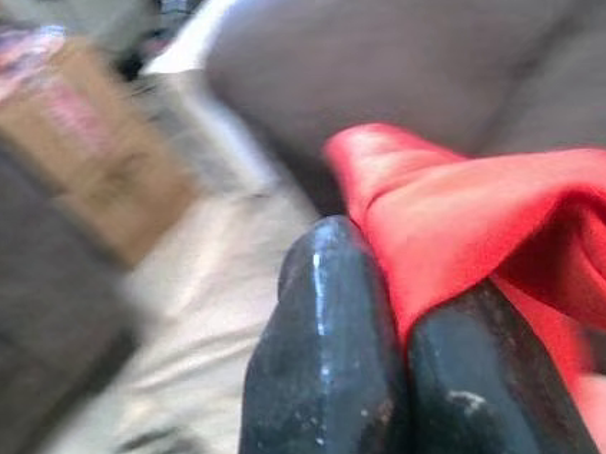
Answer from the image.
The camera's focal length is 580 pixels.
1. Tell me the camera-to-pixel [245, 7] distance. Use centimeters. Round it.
about 50 centimeters
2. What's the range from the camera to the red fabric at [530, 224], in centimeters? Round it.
about 7 centimeters
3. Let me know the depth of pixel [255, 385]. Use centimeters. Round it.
about 6 centimeters
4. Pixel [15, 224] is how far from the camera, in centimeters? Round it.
about 87 centimeters
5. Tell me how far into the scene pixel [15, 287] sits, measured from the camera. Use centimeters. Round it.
about 88 centimeters
